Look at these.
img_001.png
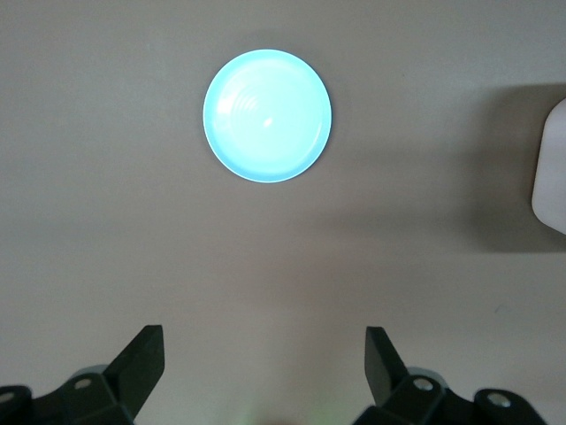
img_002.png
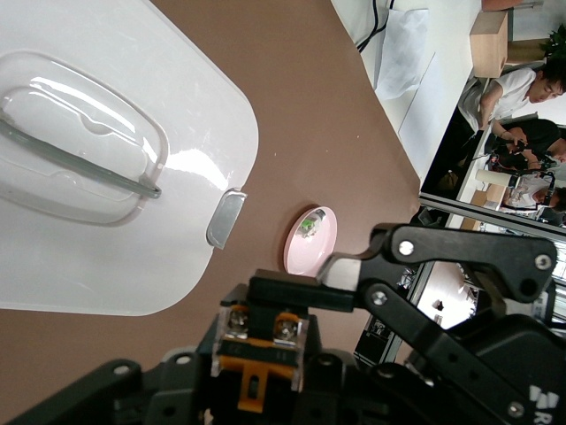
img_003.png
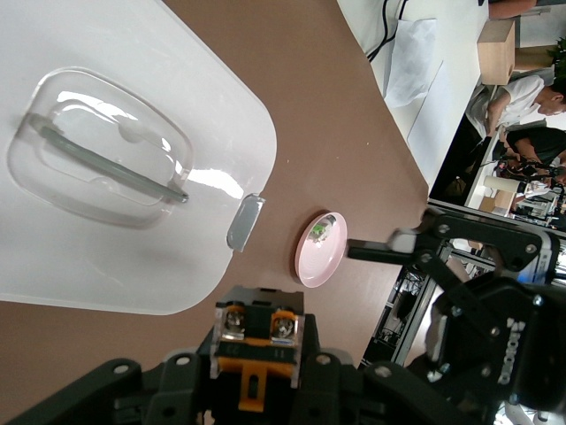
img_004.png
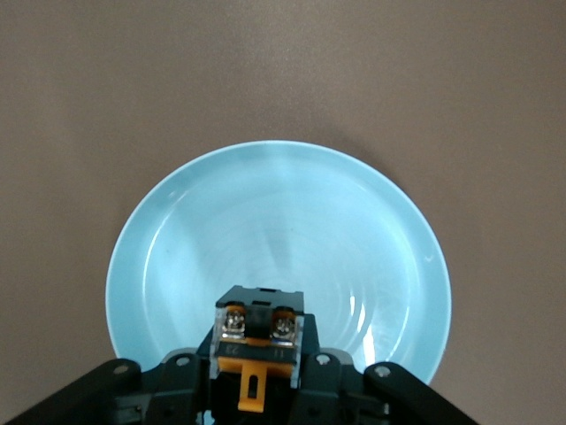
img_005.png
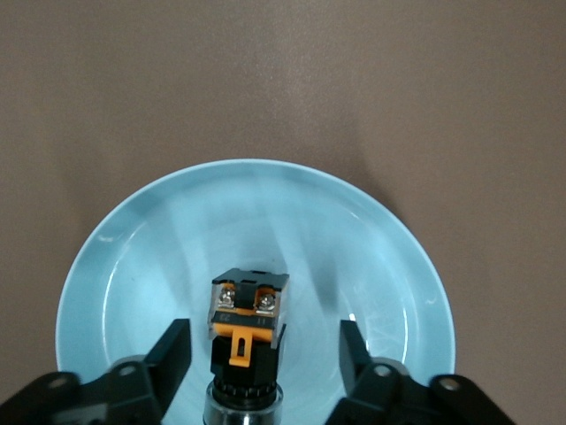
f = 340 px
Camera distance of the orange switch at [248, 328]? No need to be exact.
about 14 centimetres
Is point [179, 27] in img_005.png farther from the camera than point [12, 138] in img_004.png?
no
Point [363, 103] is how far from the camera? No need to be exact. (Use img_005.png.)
about 16 centimetres
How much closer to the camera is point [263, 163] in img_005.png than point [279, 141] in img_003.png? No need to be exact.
45 centimetres
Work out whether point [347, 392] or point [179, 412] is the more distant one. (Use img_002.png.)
point [347, 392]
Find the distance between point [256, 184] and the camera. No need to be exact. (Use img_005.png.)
about 16 centimetres
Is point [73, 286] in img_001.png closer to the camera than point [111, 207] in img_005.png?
no
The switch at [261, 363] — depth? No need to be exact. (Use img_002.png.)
about 11 centimetres
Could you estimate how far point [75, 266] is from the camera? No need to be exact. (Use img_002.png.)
about 25 centimetres
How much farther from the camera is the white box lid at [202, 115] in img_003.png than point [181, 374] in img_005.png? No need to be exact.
15 centimetres
